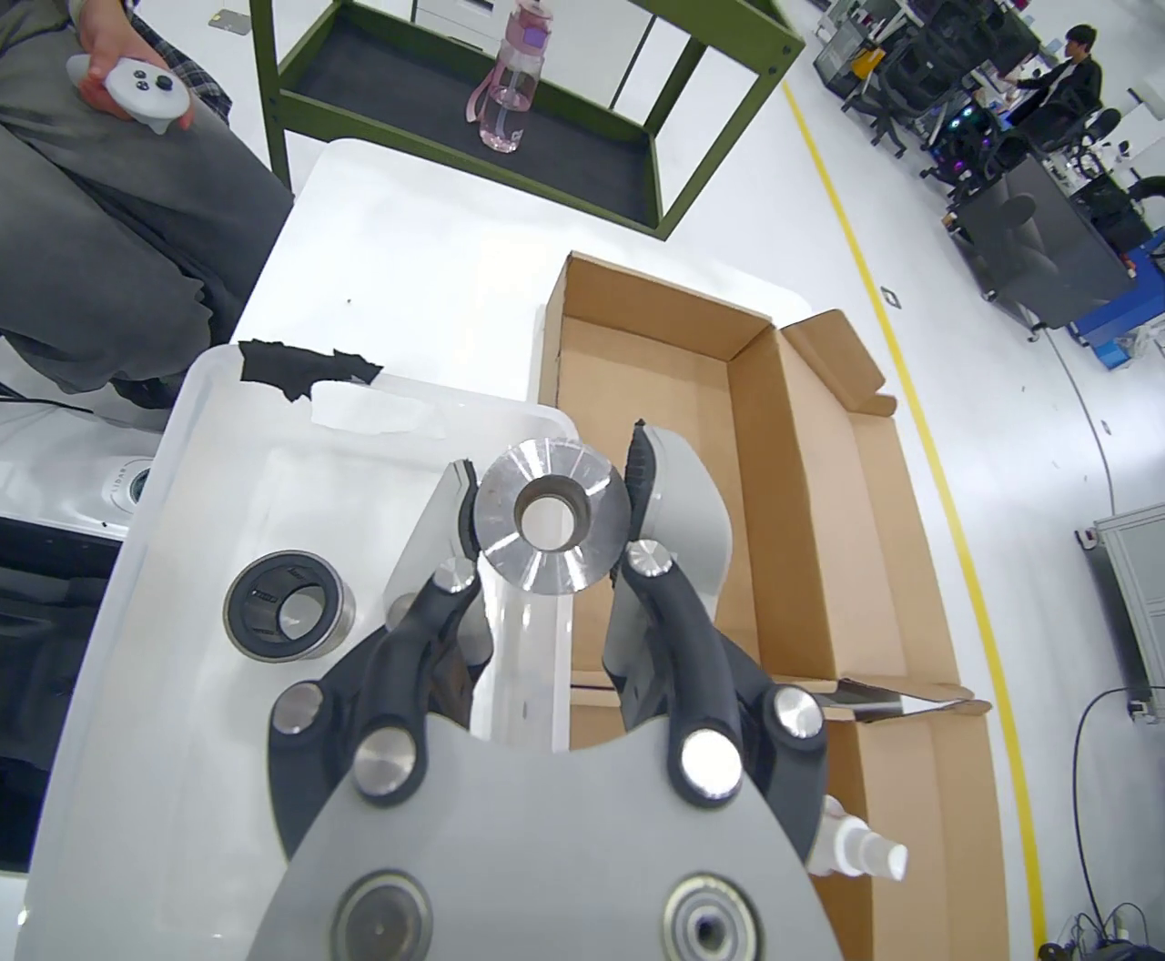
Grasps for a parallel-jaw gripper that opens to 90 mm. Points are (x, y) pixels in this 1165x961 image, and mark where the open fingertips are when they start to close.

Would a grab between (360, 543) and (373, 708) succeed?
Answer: No

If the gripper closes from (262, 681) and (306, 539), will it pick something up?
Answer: Yes

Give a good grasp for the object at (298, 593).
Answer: [[258, 680], [333, 546]]

